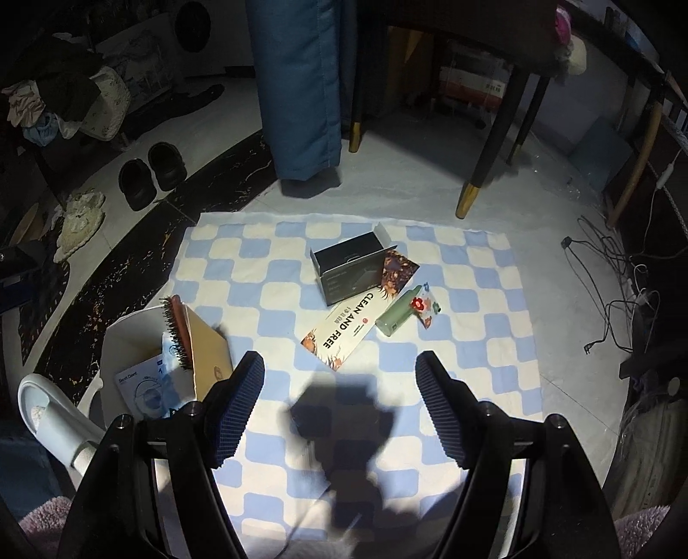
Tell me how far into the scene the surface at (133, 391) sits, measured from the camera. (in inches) approx. 10.8 inches
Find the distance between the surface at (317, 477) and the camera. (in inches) approx. 12.6 inches
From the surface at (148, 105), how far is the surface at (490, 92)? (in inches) approx. 73.4 inches
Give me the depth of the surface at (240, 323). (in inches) approx. 17.1 inches
